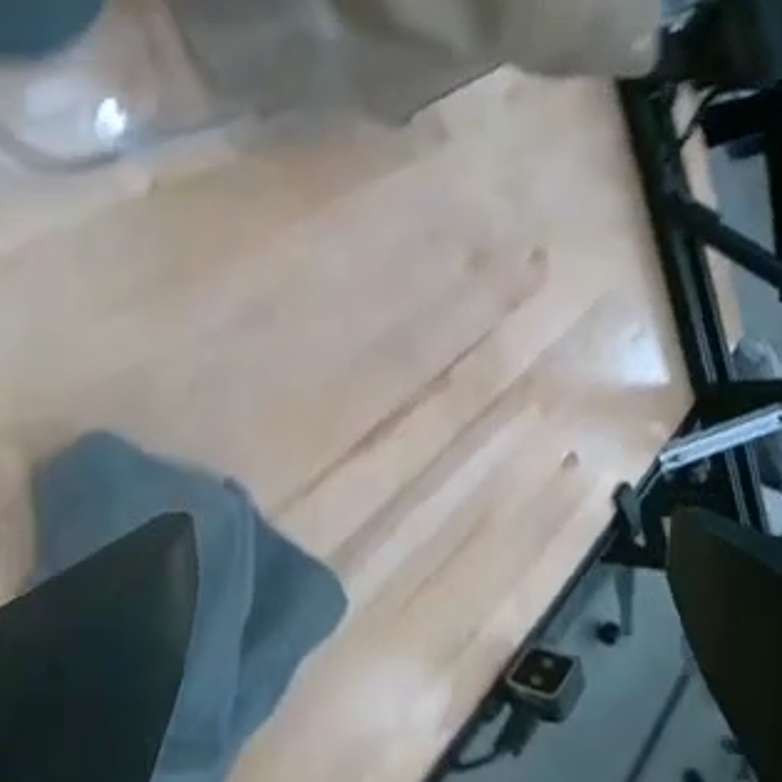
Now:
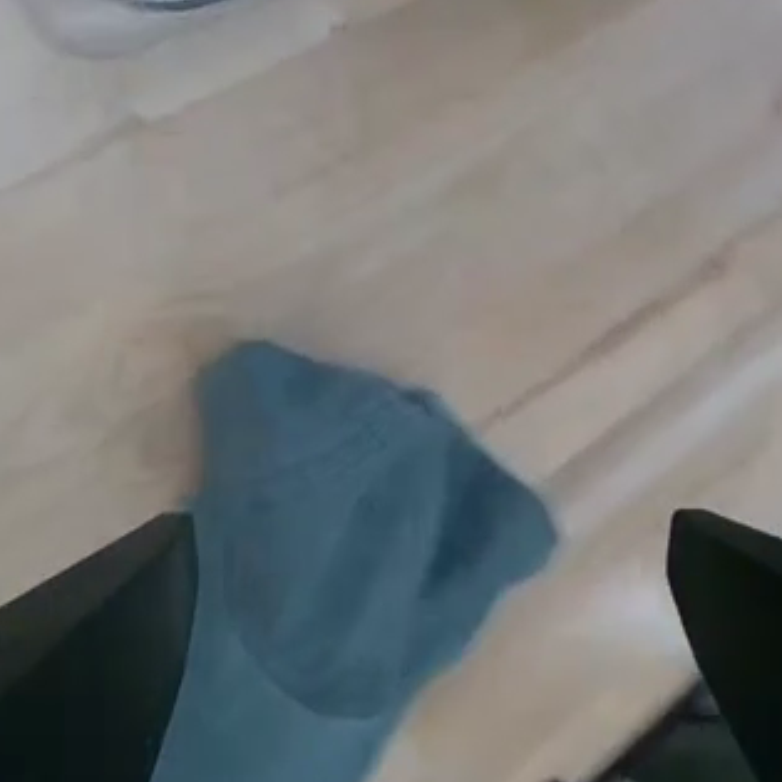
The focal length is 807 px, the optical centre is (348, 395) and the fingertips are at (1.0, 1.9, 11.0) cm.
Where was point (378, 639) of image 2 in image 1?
[212, 692]
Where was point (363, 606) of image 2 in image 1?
[197, 663]
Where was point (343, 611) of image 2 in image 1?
[181, 668]
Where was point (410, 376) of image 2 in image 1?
[219, 465]
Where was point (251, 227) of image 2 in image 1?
[81, 342]
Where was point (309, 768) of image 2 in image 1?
out of view
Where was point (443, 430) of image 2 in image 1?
[251, 510]
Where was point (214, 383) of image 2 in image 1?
[53, 475]
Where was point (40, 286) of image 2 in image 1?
out of view
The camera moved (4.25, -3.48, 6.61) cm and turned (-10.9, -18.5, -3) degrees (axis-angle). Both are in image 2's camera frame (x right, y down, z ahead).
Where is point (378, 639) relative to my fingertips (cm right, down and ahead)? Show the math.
Same point in image 1: (212, 692)
Lens distortion: small
Without the rotation = (212, 692) rotated by (10.9, 18.5, 3) degrees = (465, 525)
Shift in y = 525 - 639 = -114 px
Pixels from centre = 525 - 395 = 130 px
Depth = (focal length * move down - pixels from centre * move ahead) / shift = (807 * (-3.48) - 130 * 6.61) / (-114) = (-2808.36 - 859.3) / (-114) = -3667.66 / (-114) = 32.2 cm
Right of the camera = (x - centre x) * depth / focal length = (378 - 348) * 32.2 / 807 = 1.2 cm
Down from the camera = (y - centre y) * depth / focal length = (639 - 395) * 32.2 / 807 = 9.7 cm
Offset = (right, down, depth) - fingertips = (1.2, 9.7, 32.2) - (1.0, 1.9, 11.0) = (0.2, 7.8, 21.2) cm
Would the fingertips close on that exact spot? no
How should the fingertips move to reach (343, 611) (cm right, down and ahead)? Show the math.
Same point in image 1: (181, 668)
Lens distortion: small
Without the rotation = (181, 668) rotated by (10.9, 18.5, 3) degrees = (437, 500)
Shift in y = 500 - 611 = -111 px
Pixels from centre = 500 - 395 = 105 px
Depth = (focal length * move down - pixels from centre * move ahead) / shift = (807 * (-3.48) - 105 * 6.61) / (-111) = (-2808.36 - 694.05) / (-111) = -3502.41 / (-111) = 31.6 cm
Right of the camera = (x - centre x) * depth / focal length = (343 - 348) * 31.6 / 807 = -0.2 cm
Down from the camera = (y - centre y) * depth / focal length = (611 - 395) * 31.6 / 807 = 8.5 cm
Offset = (right, down, depth) - fingertips = (-0.2, 8.5, 31.6) - (1.0, 1.9, 11.0) = (-1.2, 6.6, 20.6) cm
Would the fingertips close on that exact spot? no
